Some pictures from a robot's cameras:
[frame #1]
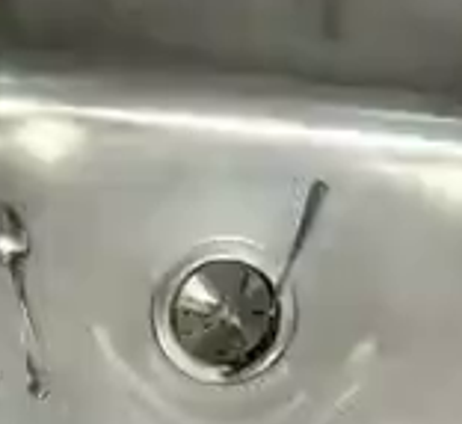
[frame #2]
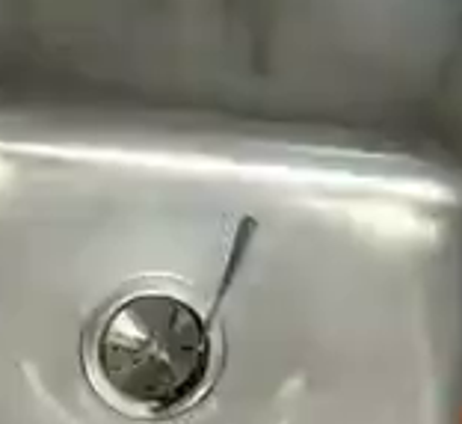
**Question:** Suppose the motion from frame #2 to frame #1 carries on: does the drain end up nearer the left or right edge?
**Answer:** Right

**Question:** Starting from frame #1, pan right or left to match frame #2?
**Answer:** Right

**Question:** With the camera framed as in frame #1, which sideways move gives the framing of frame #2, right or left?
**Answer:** Right

